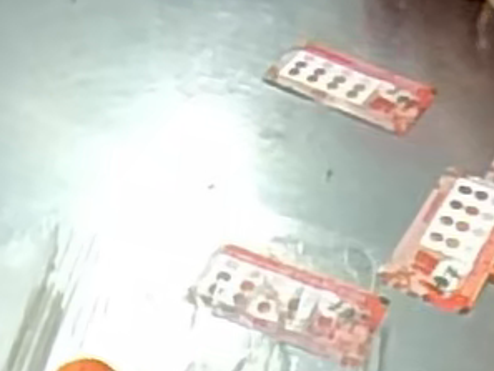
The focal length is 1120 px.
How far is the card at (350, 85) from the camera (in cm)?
70.9
